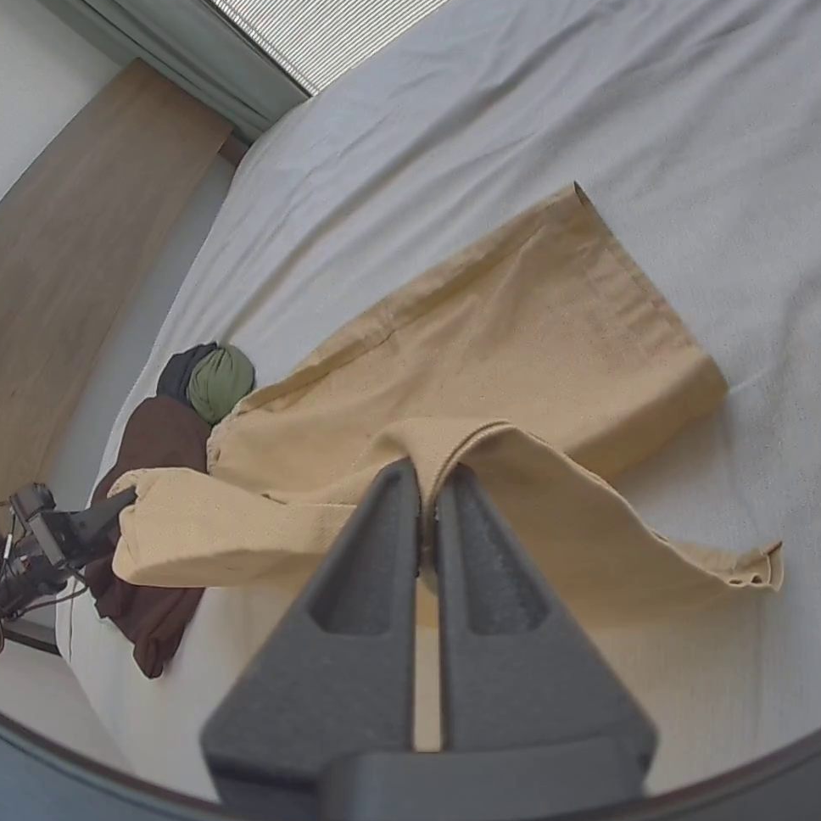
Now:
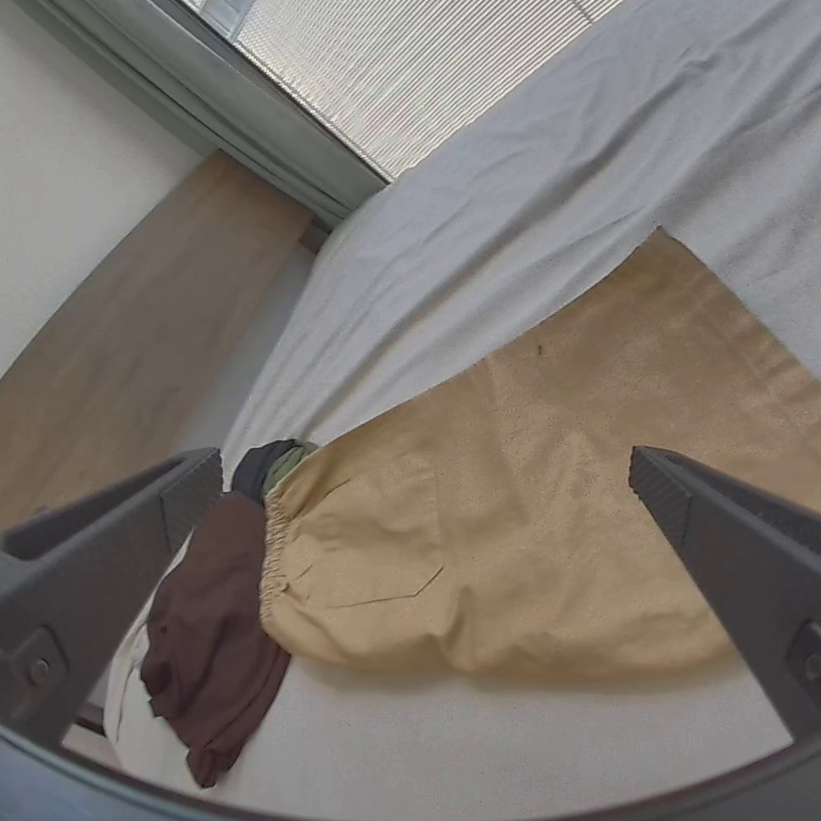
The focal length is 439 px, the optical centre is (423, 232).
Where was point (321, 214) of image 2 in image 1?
[241, 125]
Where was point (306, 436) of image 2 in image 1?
[227, 339]
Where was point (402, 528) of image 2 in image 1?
[311, 411]
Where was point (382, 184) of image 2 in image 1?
[304, 97]
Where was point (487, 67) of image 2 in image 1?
out of view
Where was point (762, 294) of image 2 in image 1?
[624, 215]
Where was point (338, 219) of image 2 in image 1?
[259, 131]
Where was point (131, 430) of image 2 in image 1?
[58, 346]
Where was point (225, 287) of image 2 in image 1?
[145, 200]
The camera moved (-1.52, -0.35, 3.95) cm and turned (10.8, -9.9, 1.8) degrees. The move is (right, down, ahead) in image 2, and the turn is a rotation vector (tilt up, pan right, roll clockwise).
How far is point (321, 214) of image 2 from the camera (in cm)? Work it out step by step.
Match in image 1: (241, 125)
Lens distortion: too large to triangulate
Depth ≈ 143.3 cm
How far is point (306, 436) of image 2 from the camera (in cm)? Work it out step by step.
Match in image 1: (227, 339)
Lens distortion: too large to triangulate
Depth ≈ 60.3 cm
